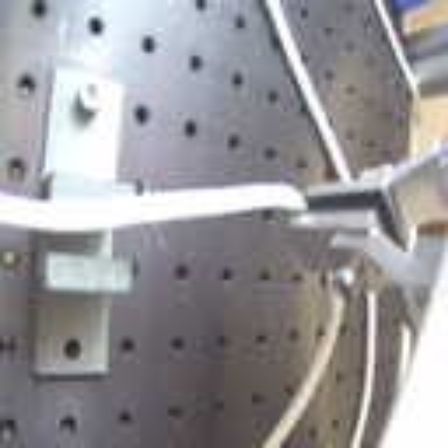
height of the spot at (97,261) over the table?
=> 1 inch.
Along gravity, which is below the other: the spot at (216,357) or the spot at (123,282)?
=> The spot at (216,357).
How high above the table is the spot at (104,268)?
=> 1 inch.
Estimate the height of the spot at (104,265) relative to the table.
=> 1 inch.
